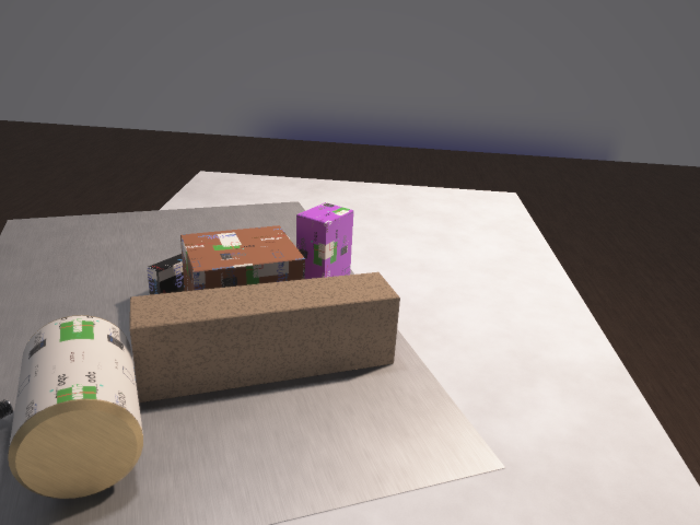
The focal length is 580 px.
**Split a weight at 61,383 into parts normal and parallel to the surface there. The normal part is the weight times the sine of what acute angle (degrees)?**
83 degrees

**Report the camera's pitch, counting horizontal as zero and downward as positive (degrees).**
25 degrees

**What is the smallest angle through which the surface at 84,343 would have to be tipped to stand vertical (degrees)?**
77 degrees

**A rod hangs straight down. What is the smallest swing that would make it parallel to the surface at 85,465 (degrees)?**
0 degrees

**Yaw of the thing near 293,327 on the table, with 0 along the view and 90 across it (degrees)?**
70 degrees

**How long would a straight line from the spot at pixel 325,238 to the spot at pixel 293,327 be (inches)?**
5.3 inches

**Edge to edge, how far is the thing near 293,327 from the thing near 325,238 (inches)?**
2.6 inches

